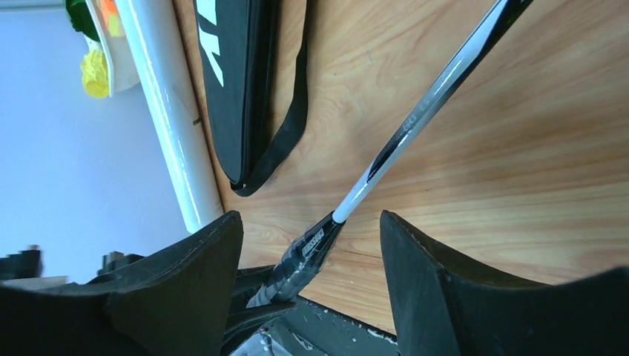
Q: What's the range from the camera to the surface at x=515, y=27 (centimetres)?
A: 11.0 cm
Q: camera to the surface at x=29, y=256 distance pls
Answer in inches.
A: 5.9 in
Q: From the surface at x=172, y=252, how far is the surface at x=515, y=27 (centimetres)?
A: 13.5 cm
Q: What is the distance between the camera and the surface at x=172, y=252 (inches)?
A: 3.6 in
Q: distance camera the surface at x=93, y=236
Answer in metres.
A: 0.742 m
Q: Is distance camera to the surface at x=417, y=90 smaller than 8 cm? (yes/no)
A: no
